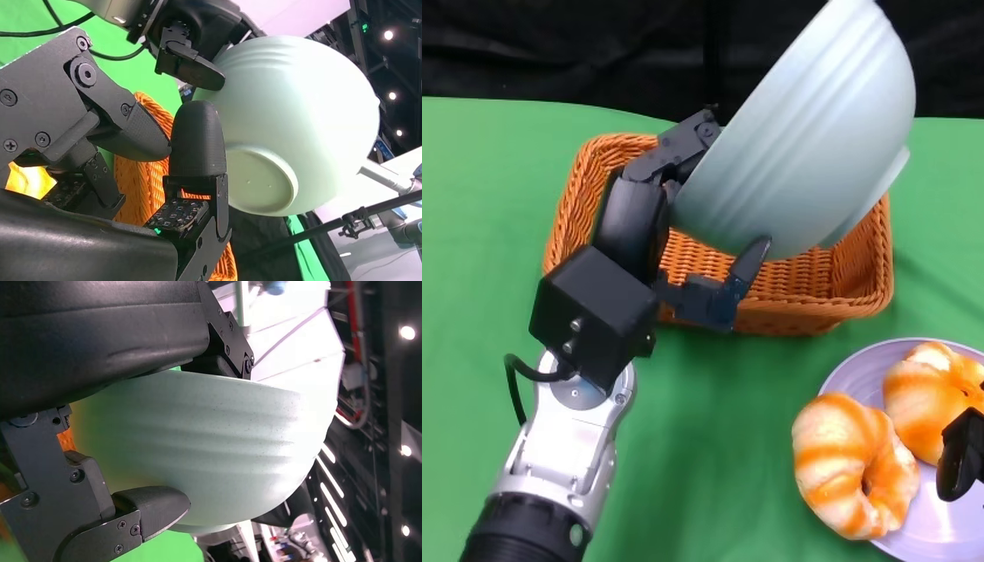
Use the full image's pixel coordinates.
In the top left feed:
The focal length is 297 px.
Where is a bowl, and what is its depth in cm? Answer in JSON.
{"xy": [293, 141], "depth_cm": 24.9}
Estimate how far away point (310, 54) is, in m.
0.252
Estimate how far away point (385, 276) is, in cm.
158.4
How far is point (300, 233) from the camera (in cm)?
84.2
